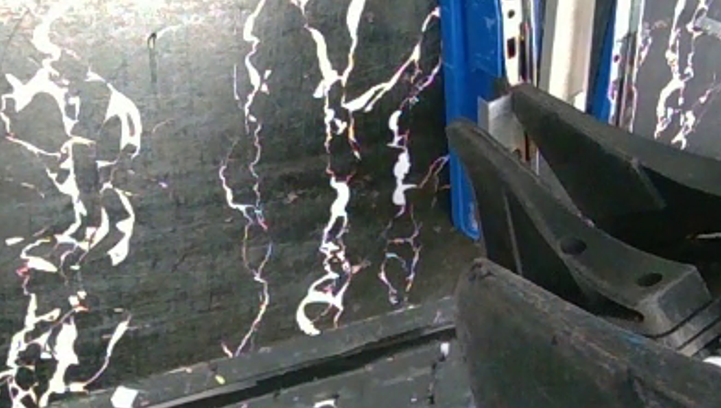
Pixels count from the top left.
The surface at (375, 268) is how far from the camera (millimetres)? 411 millimetres
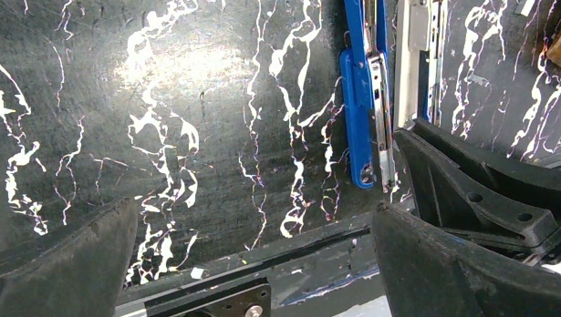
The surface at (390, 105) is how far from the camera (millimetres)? 396 millimetres
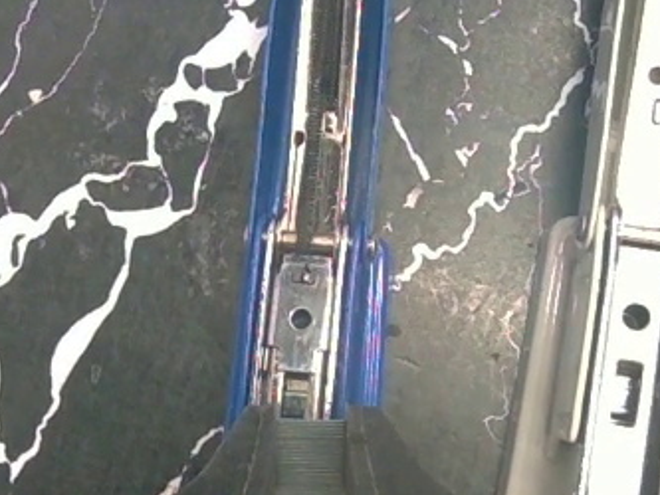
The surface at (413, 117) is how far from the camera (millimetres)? 197 millimetres
